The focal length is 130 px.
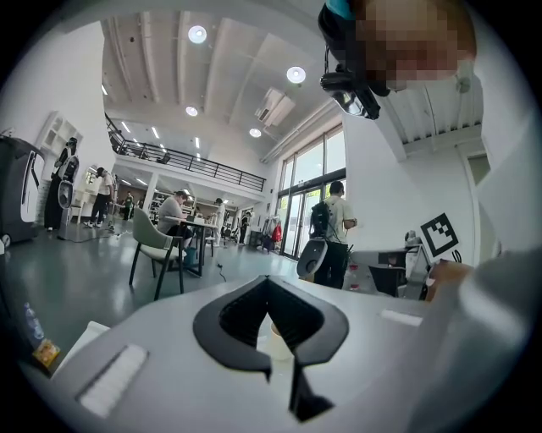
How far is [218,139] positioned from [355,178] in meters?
6.189

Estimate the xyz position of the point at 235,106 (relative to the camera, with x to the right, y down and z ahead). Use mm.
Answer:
(-1465, -4652, 4450)

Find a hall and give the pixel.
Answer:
(93, 287)

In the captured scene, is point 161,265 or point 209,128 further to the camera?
point 209,128

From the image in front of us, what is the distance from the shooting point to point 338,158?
3.305m

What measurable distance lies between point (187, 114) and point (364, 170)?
7468mm

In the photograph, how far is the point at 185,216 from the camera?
1765 millimetres

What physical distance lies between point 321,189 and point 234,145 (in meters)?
4.983

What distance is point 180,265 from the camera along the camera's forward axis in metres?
1.020

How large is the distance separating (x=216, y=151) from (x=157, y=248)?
6.118 m

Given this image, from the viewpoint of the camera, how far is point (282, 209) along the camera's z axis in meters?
5.240

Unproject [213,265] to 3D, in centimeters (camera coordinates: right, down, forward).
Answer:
(-102.3, 94.6, 213.7)

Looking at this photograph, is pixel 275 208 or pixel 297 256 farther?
pixel 275 208

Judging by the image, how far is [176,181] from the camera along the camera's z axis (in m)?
4.785

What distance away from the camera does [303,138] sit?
434.7 centimetres

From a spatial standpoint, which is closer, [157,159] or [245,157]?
[157,159]

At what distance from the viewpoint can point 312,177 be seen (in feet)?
13.508

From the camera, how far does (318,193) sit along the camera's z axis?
148.45 inches
